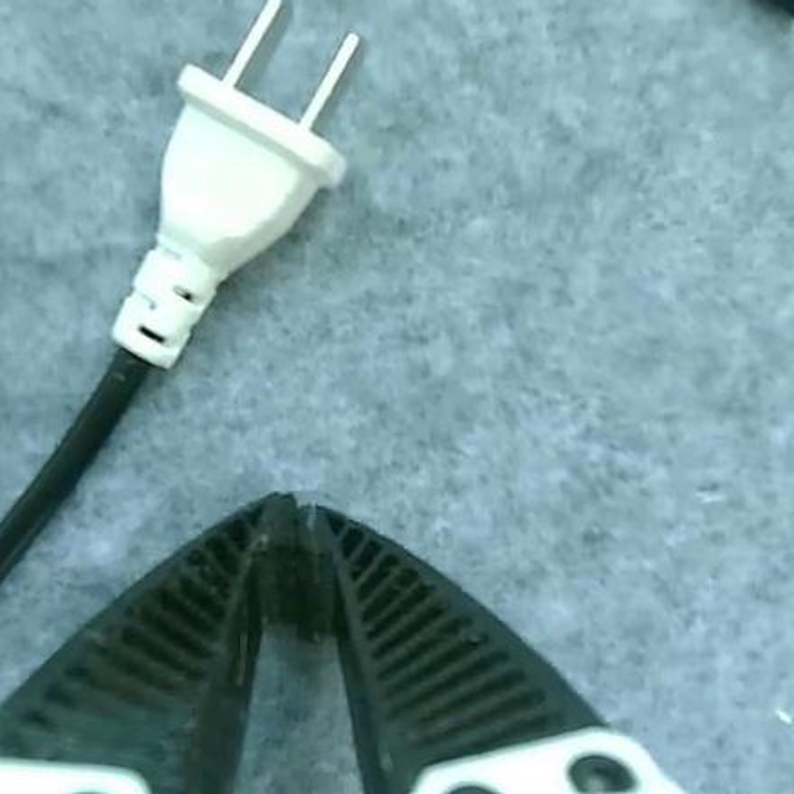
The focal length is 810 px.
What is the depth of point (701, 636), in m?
0.12
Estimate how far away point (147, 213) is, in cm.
12.1
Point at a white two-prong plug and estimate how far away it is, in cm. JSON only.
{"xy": [244, 166], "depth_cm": 11.1}
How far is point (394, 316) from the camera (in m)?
0.12
